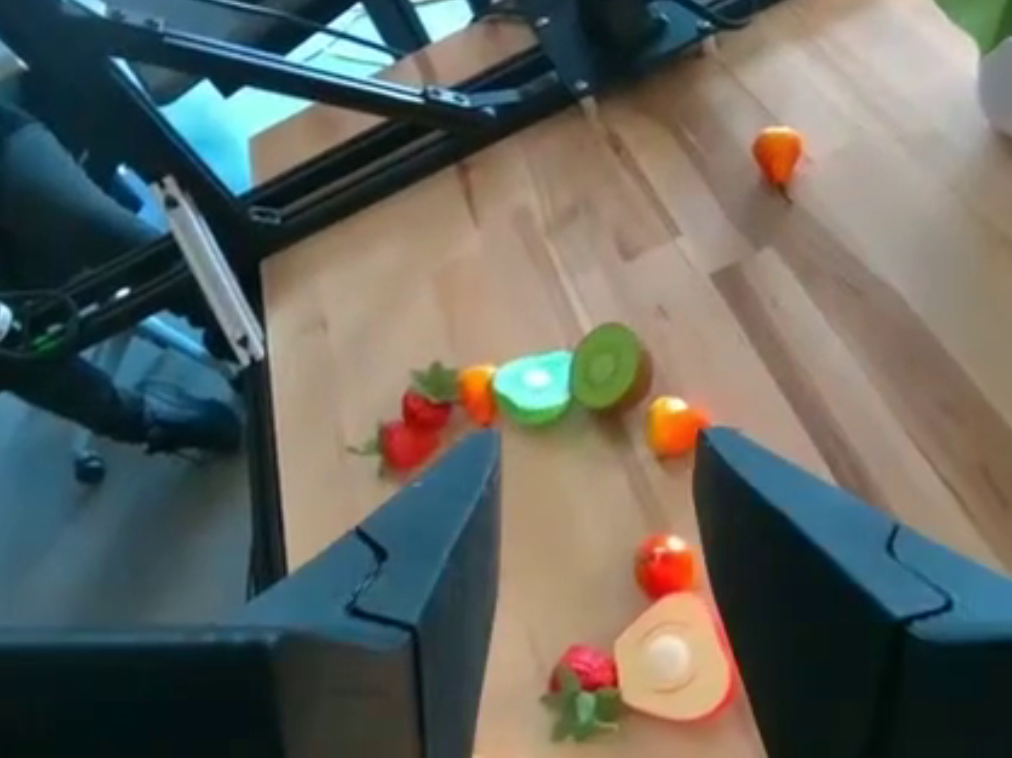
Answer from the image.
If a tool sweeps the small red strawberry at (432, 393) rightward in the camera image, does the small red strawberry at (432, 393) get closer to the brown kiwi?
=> yes
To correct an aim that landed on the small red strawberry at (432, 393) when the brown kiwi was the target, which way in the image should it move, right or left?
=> right
